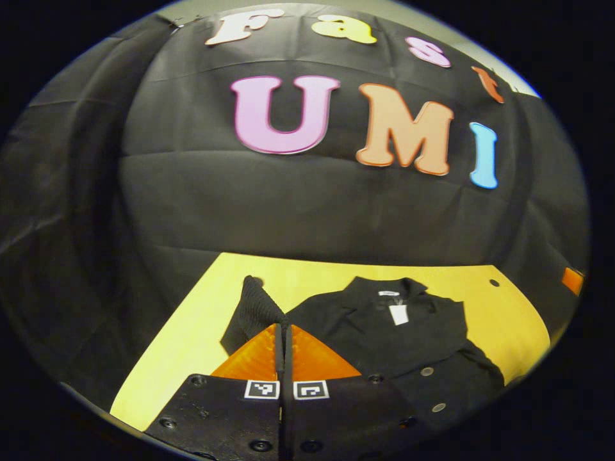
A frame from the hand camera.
Input: What is the depth value of the spot at [131, 250]?
[1] 65.7 in [2] 22.1 in [3] 12.8 in [4] 38.1 in
Output: 2
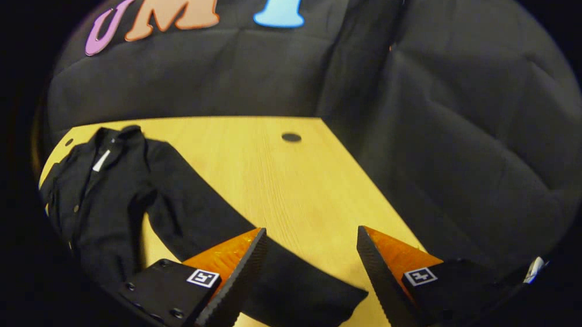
Input: What is the depth value of the spot at [392, 131]?
[1] 15.9 in [2] 24.8 in
Output: 2
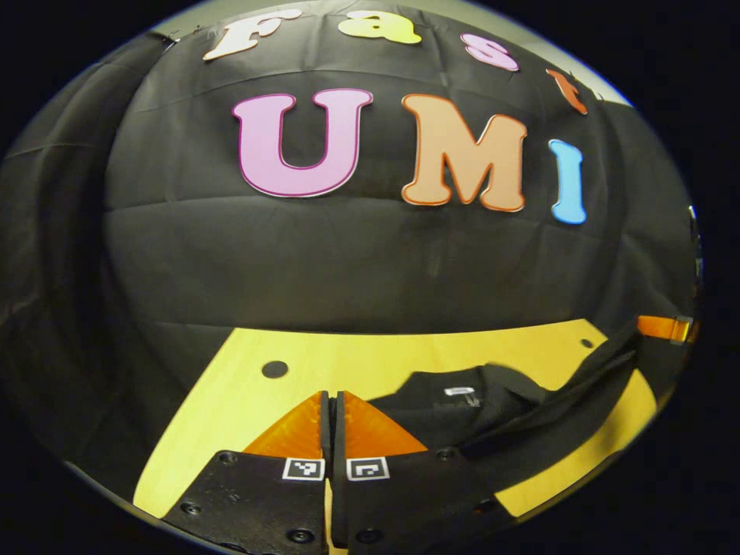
Input: What is the depth value of the spot at [257, 203]?
[1] 18.3 in [2] 31.3 in [3] 53.5 in [4] 91.6 in
Output: 1
